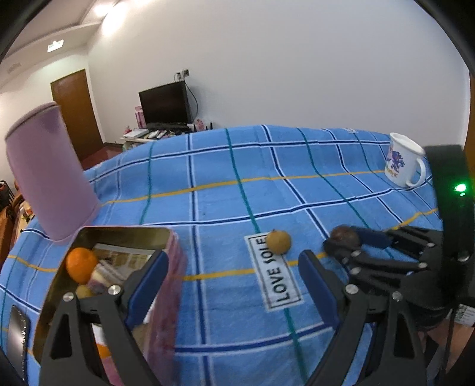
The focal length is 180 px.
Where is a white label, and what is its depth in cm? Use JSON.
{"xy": [279, 290], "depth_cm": 16.0}
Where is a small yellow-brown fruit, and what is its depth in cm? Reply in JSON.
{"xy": [278, 240], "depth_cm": 18.7}
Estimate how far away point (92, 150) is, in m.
3.08
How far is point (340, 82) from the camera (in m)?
0.86
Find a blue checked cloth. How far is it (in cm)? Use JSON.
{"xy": [218, 186], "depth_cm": 29.5}
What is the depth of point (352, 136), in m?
0.34
